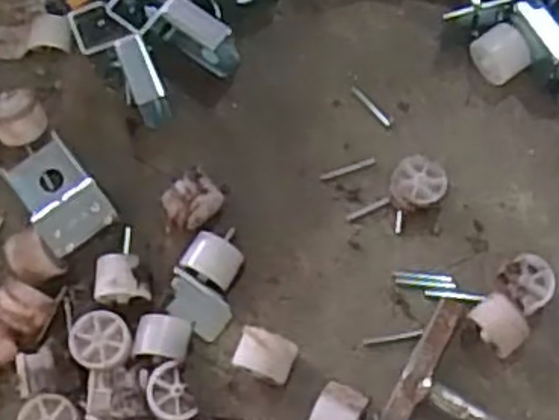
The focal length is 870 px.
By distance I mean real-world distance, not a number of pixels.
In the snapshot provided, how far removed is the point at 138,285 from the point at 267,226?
0.091 meters

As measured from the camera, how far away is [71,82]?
61.0 cm

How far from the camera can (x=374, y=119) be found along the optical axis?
59.4cm

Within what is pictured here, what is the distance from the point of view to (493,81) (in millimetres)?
586

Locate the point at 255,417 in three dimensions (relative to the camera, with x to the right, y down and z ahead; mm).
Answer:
(-15, 128, 539)

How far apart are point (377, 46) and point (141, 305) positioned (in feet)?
0.788

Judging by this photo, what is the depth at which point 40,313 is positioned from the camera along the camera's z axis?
0.542m

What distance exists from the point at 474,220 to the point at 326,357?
132 mm

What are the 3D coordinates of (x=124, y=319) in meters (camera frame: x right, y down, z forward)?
(-0.095, 0.067, 0.546)

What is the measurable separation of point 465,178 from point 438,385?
145mm

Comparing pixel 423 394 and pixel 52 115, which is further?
pixel 52 115

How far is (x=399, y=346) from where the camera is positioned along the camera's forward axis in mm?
542

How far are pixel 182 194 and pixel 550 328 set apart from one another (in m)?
0.247

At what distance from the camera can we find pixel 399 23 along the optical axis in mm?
613

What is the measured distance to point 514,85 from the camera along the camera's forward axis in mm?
590

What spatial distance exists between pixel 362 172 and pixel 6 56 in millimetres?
263

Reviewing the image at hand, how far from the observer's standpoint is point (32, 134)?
58.4 centimetres

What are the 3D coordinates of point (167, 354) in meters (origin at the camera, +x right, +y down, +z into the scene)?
(-0.068, 0.088, 0.538)

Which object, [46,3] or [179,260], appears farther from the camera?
[46,3]

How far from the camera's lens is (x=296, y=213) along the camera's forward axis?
575 millimetres

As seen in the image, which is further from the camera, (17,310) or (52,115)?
(52,115)
